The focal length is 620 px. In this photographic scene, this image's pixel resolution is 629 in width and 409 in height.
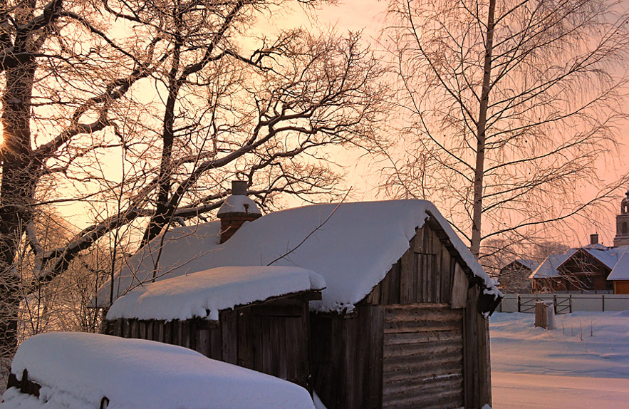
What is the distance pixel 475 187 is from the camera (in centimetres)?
1433

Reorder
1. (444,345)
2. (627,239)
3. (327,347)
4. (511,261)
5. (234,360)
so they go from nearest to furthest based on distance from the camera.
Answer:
(234,360)
(327,347)
(444,345)
(511,261)
(627,239)

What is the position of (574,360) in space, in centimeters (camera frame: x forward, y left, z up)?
(2226, -954, -574)

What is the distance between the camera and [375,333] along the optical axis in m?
10.0

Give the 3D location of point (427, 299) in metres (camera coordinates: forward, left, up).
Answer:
(11.30, -2.08, -1.76)

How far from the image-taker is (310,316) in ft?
33.5

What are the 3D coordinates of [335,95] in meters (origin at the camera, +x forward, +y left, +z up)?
(18.82, -0.66, 3.29)

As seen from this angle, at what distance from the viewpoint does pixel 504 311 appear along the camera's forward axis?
136 feet

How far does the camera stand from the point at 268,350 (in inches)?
350

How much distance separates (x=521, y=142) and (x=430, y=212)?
4.26 m

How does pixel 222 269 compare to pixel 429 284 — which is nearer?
pixel 222 269

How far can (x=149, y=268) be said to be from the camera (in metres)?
13.1

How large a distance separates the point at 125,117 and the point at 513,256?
9.27 meters

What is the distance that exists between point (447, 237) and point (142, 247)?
20.0 feet

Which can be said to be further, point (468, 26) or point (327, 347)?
point (468, 26)

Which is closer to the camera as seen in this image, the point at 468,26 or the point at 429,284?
the point at 429,284

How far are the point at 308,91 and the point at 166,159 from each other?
817 cm

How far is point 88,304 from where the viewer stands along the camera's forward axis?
10.8 metres

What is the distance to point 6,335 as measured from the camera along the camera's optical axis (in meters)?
9.69

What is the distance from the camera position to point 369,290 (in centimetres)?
964

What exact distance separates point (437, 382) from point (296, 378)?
363cm

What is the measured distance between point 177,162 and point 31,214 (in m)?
2.95

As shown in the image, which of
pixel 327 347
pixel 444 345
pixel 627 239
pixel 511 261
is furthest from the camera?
pixel 627 239
